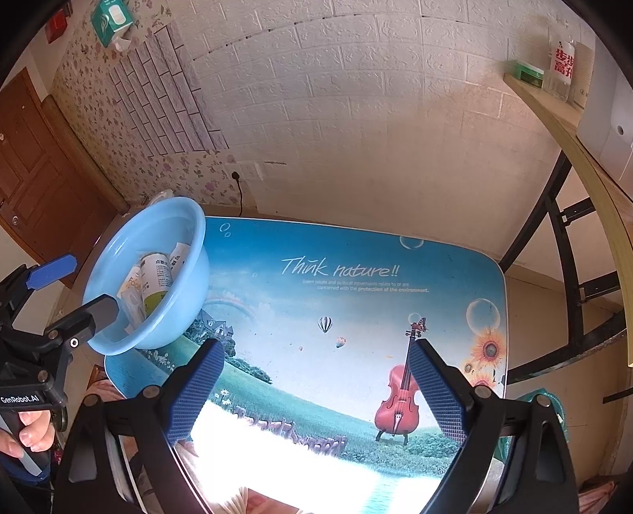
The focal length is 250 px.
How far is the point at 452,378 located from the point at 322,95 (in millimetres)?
704

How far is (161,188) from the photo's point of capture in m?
1.33

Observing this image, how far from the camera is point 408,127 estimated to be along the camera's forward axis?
0.56 m

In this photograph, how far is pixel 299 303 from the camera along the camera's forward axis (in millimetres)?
301

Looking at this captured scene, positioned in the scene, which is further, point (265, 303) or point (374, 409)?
point (265, 303)

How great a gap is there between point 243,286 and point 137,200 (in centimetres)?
196.7

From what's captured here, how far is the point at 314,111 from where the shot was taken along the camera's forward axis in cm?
62.2

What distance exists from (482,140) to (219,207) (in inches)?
49.14

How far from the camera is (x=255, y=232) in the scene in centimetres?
39.2

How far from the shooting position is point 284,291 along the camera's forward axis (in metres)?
0.32

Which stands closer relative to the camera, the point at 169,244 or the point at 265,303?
the point at 265,303

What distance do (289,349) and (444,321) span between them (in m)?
0.18

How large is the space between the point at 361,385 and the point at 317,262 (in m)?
0.17

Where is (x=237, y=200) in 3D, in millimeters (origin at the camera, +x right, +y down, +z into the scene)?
(-394, -286, 1155)

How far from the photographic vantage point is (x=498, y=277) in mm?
266

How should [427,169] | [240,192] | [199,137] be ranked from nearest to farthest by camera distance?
[427,169]
[199,137]
[240,192]

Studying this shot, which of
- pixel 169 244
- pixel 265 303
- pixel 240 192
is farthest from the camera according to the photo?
pixel 240 192

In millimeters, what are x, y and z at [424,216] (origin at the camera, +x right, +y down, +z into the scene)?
(378, -145, 795)

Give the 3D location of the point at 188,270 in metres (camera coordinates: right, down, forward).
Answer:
(-0.137, 0.013, 0.237)

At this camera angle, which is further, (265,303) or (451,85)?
(451,85)

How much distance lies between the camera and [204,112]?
73.2cm

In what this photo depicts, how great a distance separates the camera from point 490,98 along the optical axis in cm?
37.5

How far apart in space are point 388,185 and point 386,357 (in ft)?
2.09
